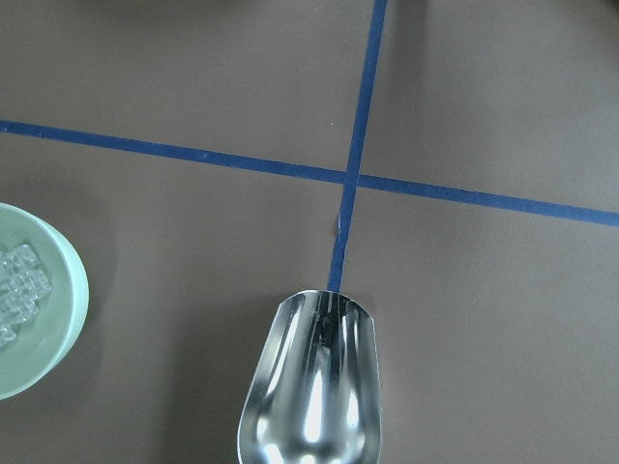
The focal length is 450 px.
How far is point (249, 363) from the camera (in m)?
0.348
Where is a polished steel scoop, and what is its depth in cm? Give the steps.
Position in the image: (312, 403)
Edge pixels: (253, 377), (378, 377)
Size in the image = 378 − 253 = 125 px
Real size ≈ 9.1 cm
Depth = focal length × real size ÷ size in the image = 450 × 9.1 ÷ 125 = 32.8 cm
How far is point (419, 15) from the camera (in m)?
0.358
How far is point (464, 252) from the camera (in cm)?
34.5
